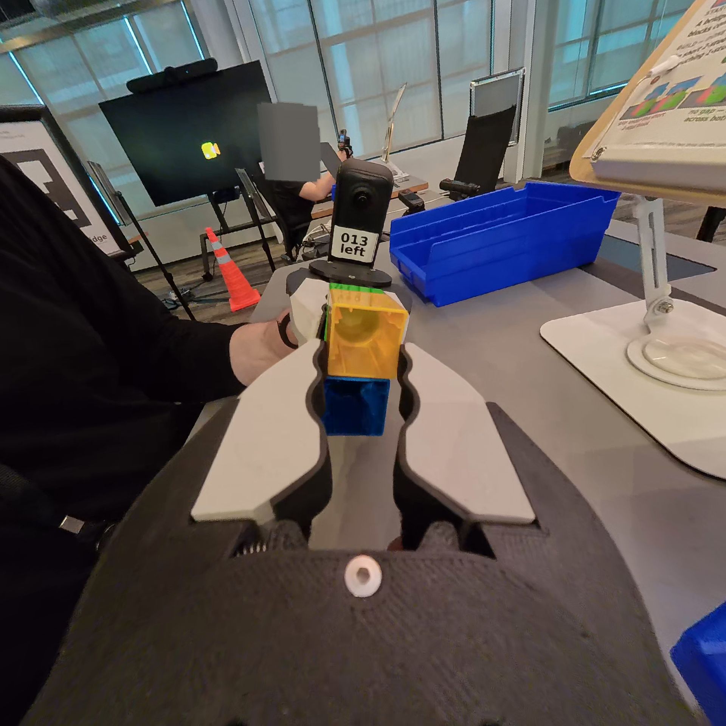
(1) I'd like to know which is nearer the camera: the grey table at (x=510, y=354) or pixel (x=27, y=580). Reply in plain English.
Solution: Pixel (x=27, y=580) sits closer.
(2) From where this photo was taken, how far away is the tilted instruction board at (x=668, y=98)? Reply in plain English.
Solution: Somewhere near 0.25 meters.
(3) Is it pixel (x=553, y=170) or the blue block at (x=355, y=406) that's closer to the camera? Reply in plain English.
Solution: Looks like the blue block at (x=355, y=406).
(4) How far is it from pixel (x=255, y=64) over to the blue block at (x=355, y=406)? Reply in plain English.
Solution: About 4.29 meters, straight-line.
